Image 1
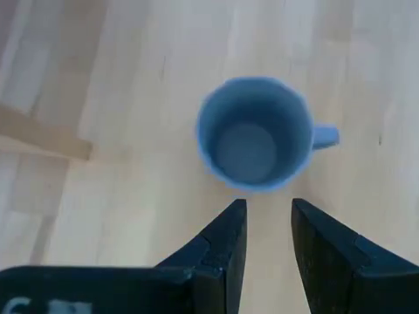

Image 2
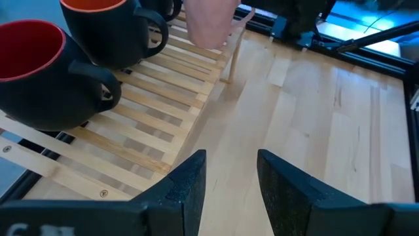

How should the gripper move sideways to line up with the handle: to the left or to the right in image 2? left
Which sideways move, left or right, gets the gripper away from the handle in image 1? left
